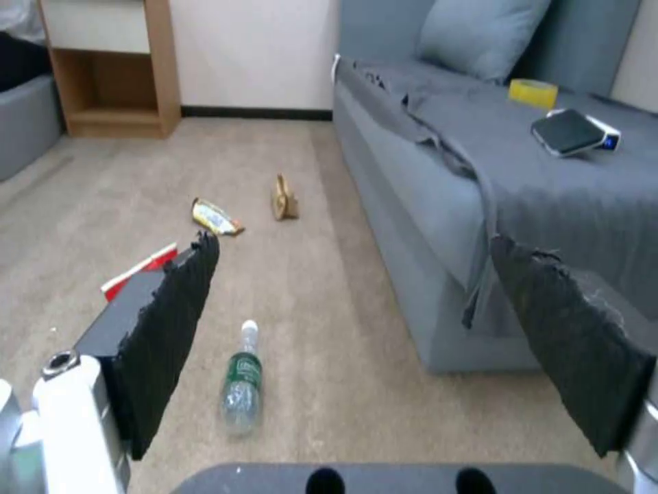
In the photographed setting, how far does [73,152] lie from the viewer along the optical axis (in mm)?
1344

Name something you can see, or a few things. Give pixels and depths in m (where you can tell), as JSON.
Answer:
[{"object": "yellowish foil wrapper", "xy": [216, 217], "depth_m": 0.986}, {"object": "green label", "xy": [242, 377], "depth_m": 0.537}, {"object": "red-white wrapper", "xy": [137, 269]}]

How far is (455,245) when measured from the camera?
511 millimetres

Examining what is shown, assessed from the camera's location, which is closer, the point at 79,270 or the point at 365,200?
the point at 79,270

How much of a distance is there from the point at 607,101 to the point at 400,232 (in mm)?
763

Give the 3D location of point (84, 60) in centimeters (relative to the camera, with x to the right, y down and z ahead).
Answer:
(-114.7, -66.0, 154.2)

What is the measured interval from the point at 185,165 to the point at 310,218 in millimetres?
598

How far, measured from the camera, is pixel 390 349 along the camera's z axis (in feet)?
2.266

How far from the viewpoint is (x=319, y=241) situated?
3.204ft

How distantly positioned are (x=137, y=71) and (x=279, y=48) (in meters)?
0.717

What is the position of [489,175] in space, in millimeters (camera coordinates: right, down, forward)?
(236, -82, 492)

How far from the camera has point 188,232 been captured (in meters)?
0.965

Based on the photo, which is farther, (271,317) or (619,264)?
(271,317)

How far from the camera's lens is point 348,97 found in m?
1.235

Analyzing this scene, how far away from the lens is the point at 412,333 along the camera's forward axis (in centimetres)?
69.9

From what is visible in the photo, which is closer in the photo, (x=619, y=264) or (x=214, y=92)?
(x=619, y=264)

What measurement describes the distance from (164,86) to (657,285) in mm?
1745

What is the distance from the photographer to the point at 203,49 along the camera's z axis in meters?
1.705
